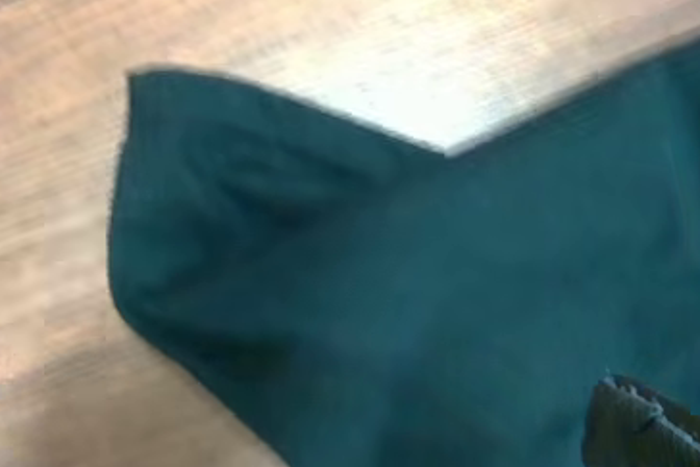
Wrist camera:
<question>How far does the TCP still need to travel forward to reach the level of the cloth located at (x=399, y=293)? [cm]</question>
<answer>about 10.1 cm</answer>
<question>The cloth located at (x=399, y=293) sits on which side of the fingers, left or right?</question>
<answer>right</answer>
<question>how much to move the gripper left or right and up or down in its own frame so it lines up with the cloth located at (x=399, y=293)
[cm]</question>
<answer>3.6 cm to the right / 5.5 cm down</answer>
